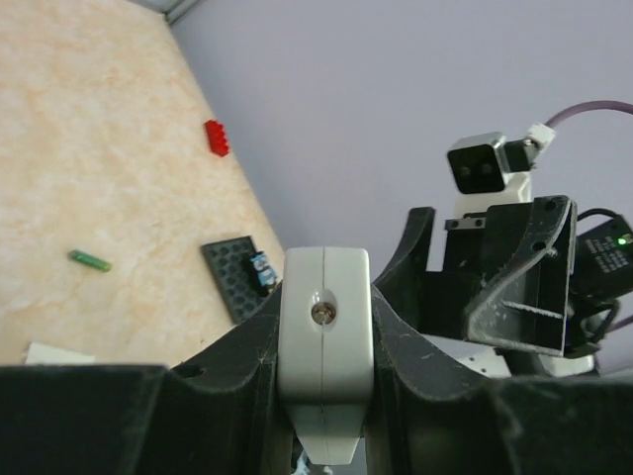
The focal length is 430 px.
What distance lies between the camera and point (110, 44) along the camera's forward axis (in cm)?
66.1

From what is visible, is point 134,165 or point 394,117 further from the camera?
point 394,117

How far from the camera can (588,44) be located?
66.9 cm

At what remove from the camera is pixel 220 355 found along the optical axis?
8.4 cm

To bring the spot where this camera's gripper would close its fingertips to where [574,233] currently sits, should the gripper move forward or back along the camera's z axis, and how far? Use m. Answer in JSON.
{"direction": "forward", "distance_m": 0.123}

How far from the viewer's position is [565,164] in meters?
0.720

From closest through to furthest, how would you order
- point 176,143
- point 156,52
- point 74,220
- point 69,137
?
point 74,220 < point 69,137 < point 176,143 < point 156,52

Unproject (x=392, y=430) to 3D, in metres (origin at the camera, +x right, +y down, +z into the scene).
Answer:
(0.012, 0.032, 0.070)

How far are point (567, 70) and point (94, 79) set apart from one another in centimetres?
72.9

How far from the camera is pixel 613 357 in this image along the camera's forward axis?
765 mm

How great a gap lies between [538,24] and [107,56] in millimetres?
683

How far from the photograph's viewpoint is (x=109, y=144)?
569 mm

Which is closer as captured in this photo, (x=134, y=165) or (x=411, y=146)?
(x=134, y=165)

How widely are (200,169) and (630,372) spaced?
33.44 inches

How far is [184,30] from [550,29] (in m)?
0.694

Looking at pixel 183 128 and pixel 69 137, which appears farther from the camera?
pixel 183 128

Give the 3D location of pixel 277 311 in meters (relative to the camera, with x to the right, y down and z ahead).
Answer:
(-0.010, 0.019, 0.111)

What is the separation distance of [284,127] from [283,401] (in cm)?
82.1

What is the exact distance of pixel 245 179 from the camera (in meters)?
0.849

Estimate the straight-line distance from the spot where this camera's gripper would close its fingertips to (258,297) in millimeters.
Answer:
558

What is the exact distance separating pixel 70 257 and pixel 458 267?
0.387m

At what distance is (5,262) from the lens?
1.291ft

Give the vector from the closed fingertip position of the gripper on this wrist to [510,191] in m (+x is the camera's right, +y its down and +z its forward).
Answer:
(0.142, -0.054, 0.167)

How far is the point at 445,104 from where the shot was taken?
0.759 m

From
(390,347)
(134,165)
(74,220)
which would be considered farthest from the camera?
(134,165)

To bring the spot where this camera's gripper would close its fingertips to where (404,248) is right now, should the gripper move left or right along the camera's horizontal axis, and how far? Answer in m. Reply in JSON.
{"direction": "right", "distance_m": 0.062}

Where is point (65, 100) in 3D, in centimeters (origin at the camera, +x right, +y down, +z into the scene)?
(-31.3, -17.1, 53.7)
